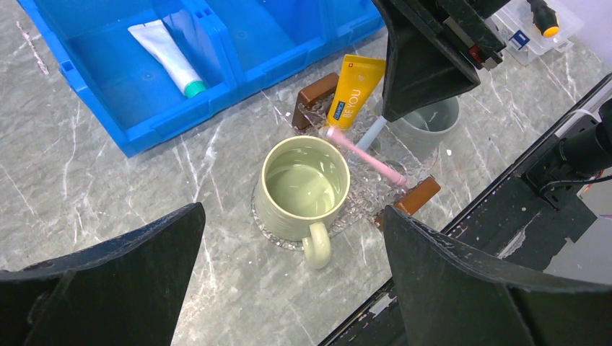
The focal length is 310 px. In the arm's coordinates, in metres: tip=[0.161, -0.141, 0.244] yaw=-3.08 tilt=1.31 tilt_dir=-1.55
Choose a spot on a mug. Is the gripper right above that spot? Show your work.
Mug: at (304, 176)
Where the gripper would land: (267, 271)
Error right in the picture ≈ 0.040 m
Error up in the picture ≈ 0.116 m
Picture right, in the arm's axes = (cos(yaw), sin(yaw)) = (cos(-3.08), sin(-3.08)) = (-0.998, -0.062)
Picture up, in the arm's axes = (-sin(yaw), cos(yaw)) = (0.062, -0.998)
Move = error right * picture right + error up * picture up = 0.040 * (-0.998, -0.062) + 0.116 * (0.062, -0.998) = (-0.033, -0.118) m
New position = tip + move = (0.161, -0.141) + (-0.033, -0.118) = (0.128, -0.259) m
Length of the move = sqrt((-0.033)^2 + (-0.118)^2) = 0.123 m
Lined up (within 0.02 m)? 0.123 >= 0.02, so no
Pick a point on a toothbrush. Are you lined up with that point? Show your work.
Toothbrush: at (381, 167)
Where the gripper would land: (267, 271)
Error right in the picture ≈ 0.119 m
Error up in the picture ≈ 0.109 m
Picture right, in the arm's axes = (cos(yaw), sin(yaw)) = (cos(-3.08), sin(-3.08)) = (-0.998, -0.062)
Picture up, in the arm's axes = (-sin(yaw), cos(yaw)) = (0.062, -0.998)
Move = error right * picture right + error up * picture up = 0.119 * (-0.998, -0.062) + 0.109 * (0.062, -0.998) = (-0.112, -0.116) m
New position = tip + move = (0.161, -0.141) + (-0.112, -0.116) = (0.049, -0.257) m
Length of the move = sqrt((-0.112)^2 + (-0.116)^2) = 0.161 m
Lined up (within 0.02 m)? 0.161 >= 0.02, so no
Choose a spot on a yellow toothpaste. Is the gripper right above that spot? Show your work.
Yellow toothpaste: at (362, 72)
Where the gripper would land: (267, 271)
Error right in the picture ≈ 0.075 m
Error up in the picture ≈ 0.171 m
Picture right, in the arm's axes = (cos(yaw), sin(yaw)) = (cos(-3.08), sin(-3.08)) = (-0.998, -0.062)
Picture up, in the arm's axes = (-sin(yaw), cos(yaw)) = (0.062, -0.998)
Move = error right * picture right + error up * picture up = 0.075 * (-0.998, -0.062) + 0.171 * (0.062, -0.998) = (-0.064, -0.175) m
New position = tip + move = (0.161, -0.141) + (-0.064, -0.175) = (0.097, -0.316) m
Length of the move = sqrt((-0.064)^2 + (-0.175)^2) = 0.186 m
Lined up (within 0.02 m)? 0.186 >= 0.02, so no
